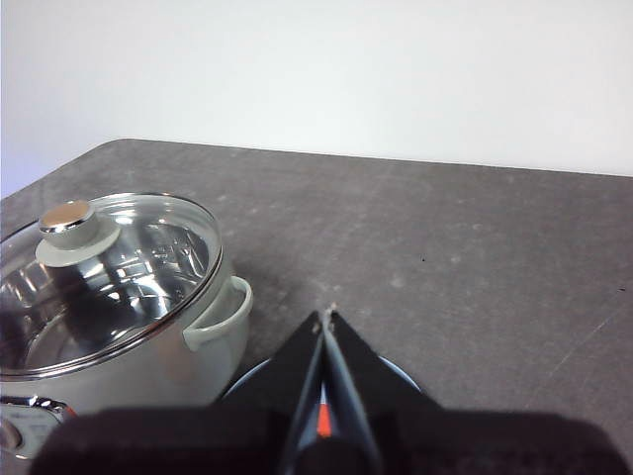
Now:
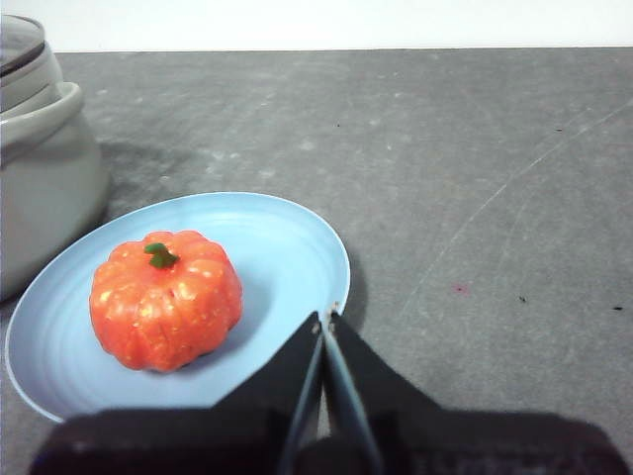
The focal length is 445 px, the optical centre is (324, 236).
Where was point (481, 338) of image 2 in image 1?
out of view
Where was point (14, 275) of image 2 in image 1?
hidden
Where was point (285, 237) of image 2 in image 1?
hidden
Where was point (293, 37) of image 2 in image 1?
[380, 146]
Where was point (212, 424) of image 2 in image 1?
on the gripper
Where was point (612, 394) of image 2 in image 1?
out of view
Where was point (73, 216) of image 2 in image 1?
[232, 366]
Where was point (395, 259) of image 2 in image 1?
hidden
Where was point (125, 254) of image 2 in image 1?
hidden
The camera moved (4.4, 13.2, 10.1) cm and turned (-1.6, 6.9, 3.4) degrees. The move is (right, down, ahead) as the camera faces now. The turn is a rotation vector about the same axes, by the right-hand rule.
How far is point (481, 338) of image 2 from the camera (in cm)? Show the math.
Match in image 1: out of view, so can't triangulate
Estimated depth ≈ 25.4 cm
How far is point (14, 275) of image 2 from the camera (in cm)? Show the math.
Match in image 1: hidden, so can't triangulate
Estimated depth ≈ 28.1 cm
